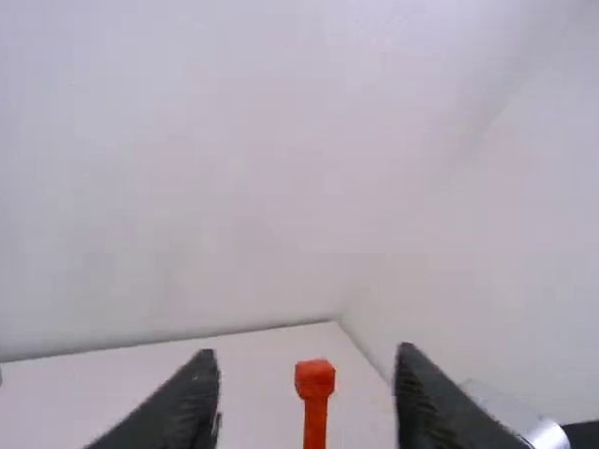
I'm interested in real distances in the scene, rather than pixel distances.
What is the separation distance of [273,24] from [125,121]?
198mm

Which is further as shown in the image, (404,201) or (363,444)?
(404,201)

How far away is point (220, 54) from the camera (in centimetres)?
42.6

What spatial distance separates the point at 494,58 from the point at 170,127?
25.62 inches

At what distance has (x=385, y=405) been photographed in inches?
34.76

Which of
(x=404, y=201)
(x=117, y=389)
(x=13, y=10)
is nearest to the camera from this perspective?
(x=13, y=10)

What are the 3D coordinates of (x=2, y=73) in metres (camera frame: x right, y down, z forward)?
(-0.249, -0.127, 0.327)

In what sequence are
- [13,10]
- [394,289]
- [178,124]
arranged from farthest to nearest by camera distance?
[394,289]
[178,124]
[13,10]

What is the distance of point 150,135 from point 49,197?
0.402 ft

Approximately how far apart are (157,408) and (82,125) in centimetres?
39.7

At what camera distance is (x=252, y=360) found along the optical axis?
29.49 inches

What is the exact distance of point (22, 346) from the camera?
504mm

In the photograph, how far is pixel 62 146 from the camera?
38.6 cm

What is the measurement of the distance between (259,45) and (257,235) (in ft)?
1.010

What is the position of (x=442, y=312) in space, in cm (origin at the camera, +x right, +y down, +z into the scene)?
(33.6, 20.7, 90.9)

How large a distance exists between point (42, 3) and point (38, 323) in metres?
0.378

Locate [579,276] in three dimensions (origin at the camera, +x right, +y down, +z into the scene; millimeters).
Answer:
(550, 102, 748)

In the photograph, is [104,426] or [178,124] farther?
[104,426]

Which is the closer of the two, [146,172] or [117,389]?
[146,172]

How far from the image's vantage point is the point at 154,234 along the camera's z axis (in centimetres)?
52.3

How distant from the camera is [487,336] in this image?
2.749ft

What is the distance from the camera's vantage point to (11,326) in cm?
47.6

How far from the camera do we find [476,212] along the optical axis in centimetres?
88.9
